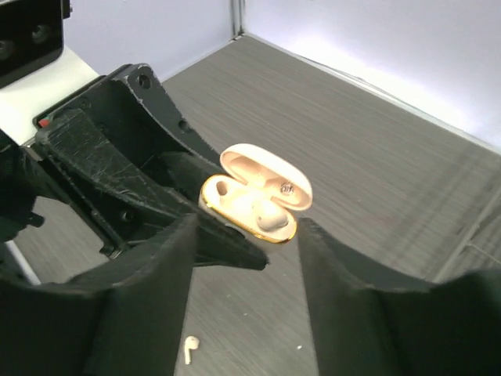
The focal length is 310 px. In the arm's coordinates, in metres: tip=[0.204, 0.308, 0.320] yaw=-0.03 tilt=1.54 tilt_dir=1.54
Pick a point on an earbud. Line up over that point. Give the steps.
Earbud: pixel (272, 218)
Spot straight below the gripper: (246, 226)
Offset right in the image ~ 0.012 m
Offset up in the image ~ 0.002 m
Image right, in the arm's axes = (cos(yaw), sin(yaw)) = (cos(-0.03), sin(-0.03)) = (1.000, -0.030)
Image up, in the arm's axes = (-sin(yaw), cos(yaw)) = (0.030, 1.000)
Move = offset right * image right + offset up * image up = 0.012 * (1.000, -0.030) + 0.002 * (0.030, 1.000) = (0.012, 0.002) m
Goal = tip + move = (0.204, 0.308) + (0.012, 0.002) = (0.216, 0.310) m
Length of the move = sqrt(0.012**2 + 0.002**2) = 0.012 m
Lined up before the move (within 0.02 m)? 0.012 < 0.02, so yes
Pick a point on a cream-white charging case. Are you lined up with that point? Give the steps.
Cream-white charging case: pixel (260, 176)
Spot straight below the gripper: (246, 226)
Offset right in the image ~ 0.007 m
Offset up in the image ~ 0.023 m
Image right, in the arm's axes = (cos(yaw), sin(yaw)) = (cos(-0.03), sin(-0.03)) = (1.000, -0.030)
Image up, in the arm's axes = (-sin(yaw), cos(yaw)) = (0.030, 1.000)
Move = offset right * image right + offset up * image up = 0.007 * (1.000, -0.030) + 0.023 * (0.030, 1.000) = (0.008, 0.023) m
Goal = tip + move = (0.204, 0.308) + (0.008, 0.023) = (0.212, 0.331) m
Length of the move = sqrt(0.008**2 + 0.023**2) = 0.024 m
Lined up (within 0.02 m)? 0.024 >= 0.02, so no
